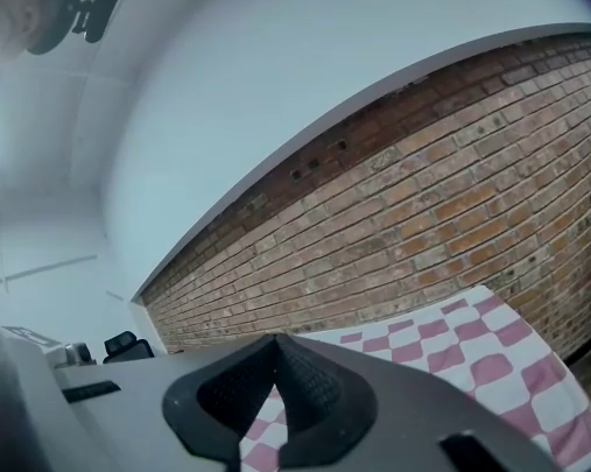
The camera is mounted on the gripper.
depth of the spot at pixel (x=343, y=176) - 583 mm
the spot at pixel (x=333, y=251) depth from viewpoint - 627 mm
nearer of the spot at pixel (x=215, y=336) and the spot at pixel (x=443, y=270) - the spot at pixel (x=443, y=270)
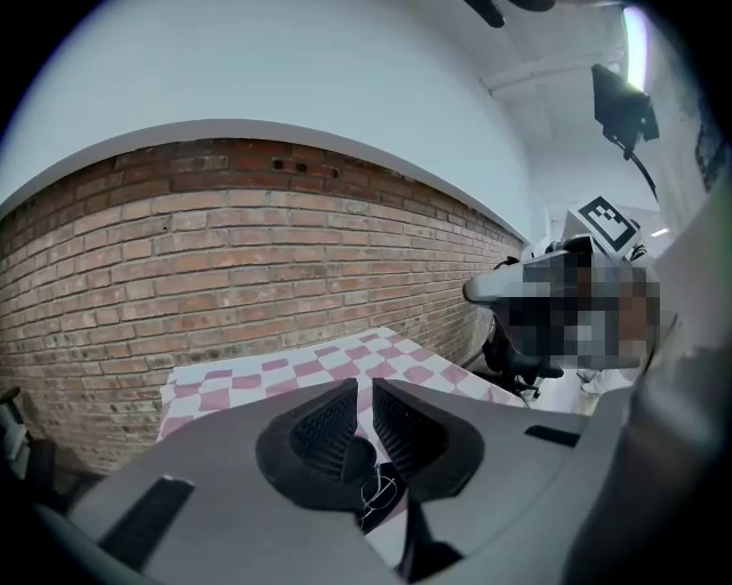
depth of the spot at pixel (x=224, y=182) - 359 mm
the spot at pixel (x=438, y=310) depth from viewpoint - 1020 mm
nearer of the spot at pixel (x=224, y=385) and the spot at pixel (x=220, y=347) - the spot at pixel (x=224, y=385)
